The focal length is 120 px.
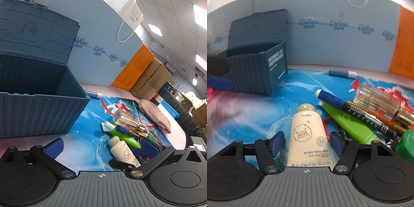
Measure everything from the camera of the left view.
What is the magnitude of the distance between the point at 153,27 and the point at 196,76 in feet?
9.642

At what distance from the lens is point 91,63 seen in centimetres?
38.9

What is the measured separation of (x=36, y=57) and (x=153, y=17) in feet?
14.628

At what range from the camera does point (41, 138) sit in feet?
0.591

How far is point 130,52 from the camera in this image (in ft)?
1.554

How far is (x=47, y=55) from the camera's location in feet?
0.648

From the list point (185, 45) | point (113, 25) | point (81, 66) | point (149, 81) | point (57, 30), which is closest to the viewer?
point (57, 30)

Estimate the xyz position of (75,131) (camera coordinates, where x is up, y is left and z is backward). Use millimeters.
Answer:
(-58, 61, -244)

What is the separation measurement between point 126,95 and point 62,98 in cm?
54.8

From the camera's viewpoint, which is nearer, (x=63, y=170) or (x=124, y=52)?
(x=63, y=170)

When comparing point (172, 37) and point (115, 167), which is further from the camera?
point (172, 37)

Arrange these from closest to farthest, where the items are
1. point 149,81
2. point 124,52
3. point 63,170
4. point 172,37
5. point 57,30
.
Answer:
1. point 63,170
2. point 57,30
3. point 124,52
4. point 149,81
5. point 172,37

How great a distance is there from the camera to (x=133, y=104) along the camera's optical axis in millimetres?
601

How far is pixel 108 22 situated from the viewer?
290mm

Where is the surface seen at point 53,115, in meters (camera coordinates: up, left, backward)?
(-0.017, 0.075, -0.166)

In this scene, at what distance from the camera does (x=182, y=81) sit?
16.881ft

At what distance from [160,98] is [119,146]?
57.7 centimetres

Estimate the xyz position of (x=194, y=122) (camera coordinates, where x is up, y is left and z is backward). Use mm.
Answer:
(-253, -1327, -1346)

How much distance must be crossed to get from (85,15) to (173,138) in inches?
30.23

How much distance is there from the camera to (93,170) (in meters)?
0.194

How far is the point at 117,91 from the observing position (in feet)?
1.994

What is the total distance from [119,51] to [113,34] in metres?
0.088

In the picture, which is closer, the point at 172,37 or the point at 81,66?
the point at 81,66
